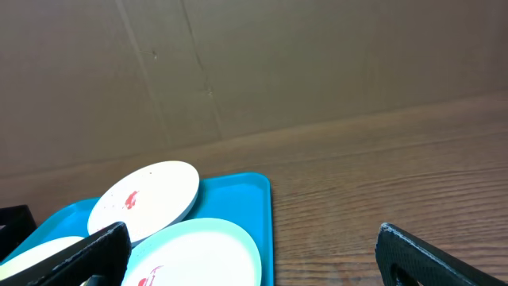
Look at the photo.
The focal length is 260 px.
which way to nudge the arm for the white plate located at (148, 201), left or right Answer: Left for the white plate located at (148, 201).
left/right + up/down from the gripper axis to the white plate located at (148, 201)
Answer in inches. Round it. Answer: The gripper should go 7 inches left and 8 inches down.
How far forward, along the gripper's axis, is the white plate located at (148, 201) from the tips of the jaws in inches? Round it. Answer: It's 12 inches.
